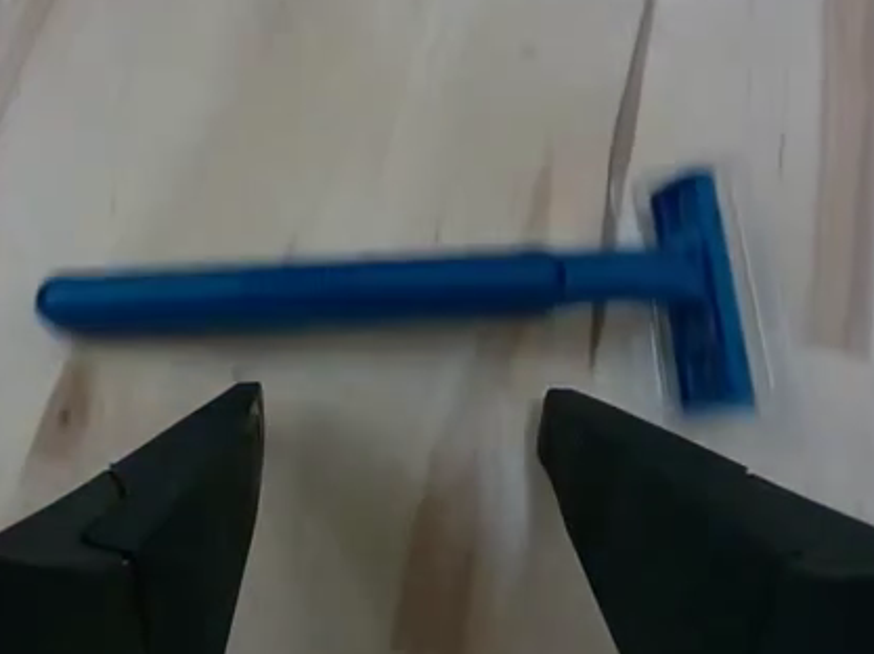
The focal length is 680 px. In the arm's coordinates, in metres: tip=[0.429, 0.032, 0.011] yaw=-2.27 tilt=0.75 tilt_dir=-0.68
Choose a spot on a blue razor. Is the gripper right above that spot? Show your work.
Blue razor: pixel (361, 290)
Going straight down, the gripper lands at: (408, 413)
Gap right in the image ~ -0.007 m
Gap up in the image ~ 0.015 m
Image right, in the arm's axes = (cos(yaw), sin(yaw)) = (cos(-2.27), sin(-2.27)) = (-0.644, -0.765)
Image up, in the arm's axes = (-sin(yaw), cos(yaw)) = (0.765, -0.644)
Move = gap right * image right + gap up * image up = -0.007 * (-0.644, -0.765) + 0.015 * (0.765, -0.644) = (0.016, -0.004) m
Target = tip + move = (0.429, 0.032) + (0.016, -0.004) = (0.445, 0.028) m
Length of the move = sqrt(0.016**2 + (-0.004)**2) = 0.016 m
Lined up (within 0.02 m)? 0.016 < 0.02, so yes
